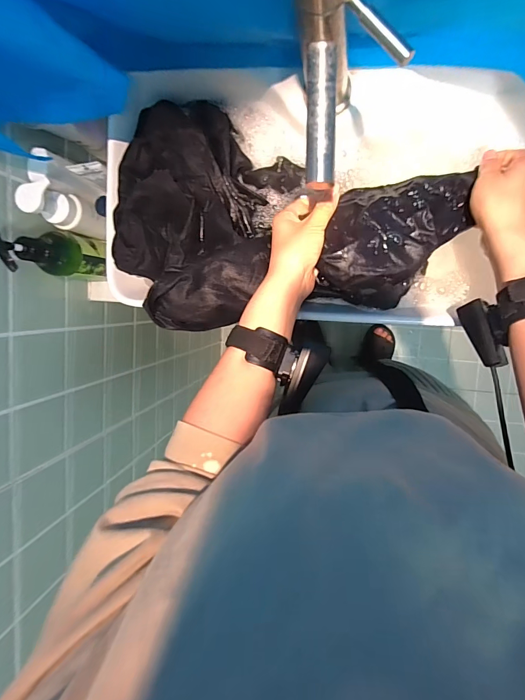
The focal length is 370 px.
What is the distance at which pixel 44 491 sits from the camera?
590mm

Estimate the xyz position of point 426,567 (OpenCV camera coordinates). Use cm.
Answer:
(7.8, 10.1, 17.4)

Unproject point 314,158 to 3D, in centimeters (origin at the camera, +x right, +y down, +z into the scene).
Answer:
(4.5, -16.7, 30.8)

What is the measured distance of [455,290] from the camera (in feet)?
1.44

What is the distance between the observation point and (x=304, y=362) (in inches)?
14.40

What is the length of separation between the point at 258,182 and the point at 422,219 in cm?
20.6

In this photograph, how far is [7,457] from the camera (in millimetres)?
516

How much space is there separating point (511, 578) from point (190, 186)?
0.45m

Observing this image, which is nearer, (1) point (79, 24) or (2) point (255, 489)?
(2) point (255, 489)

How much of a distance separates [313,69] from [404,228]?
0.18 metres

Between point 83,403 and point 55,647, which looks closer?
point 55,647

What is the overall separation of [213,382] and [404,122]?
39.5cm

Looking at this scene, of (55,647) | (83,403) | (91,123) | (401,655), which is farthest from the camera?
(83,403)

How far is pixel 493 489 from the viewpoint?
7.92 inches

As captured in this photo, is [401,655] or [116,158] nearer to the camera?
[401,655]

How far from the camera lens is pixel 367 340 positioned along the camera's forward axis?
4.100 feet

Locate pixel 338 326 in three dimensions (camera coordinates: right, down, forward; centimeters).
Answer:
(26.1, -8.5, 123.1)

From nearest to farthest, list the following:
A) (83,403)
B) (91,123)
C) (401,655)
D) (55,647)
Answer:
(401,655)
(55,647)
(91,123)
(83,403)

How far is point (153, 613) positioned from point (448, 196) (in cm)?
44.4

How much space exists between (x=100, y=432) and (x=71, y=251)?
35.3cm

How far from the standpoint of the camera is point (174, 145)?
1.488ft

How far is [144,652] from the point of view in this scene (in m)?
0.17

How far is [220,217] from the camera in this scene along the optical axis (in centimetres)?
42.1
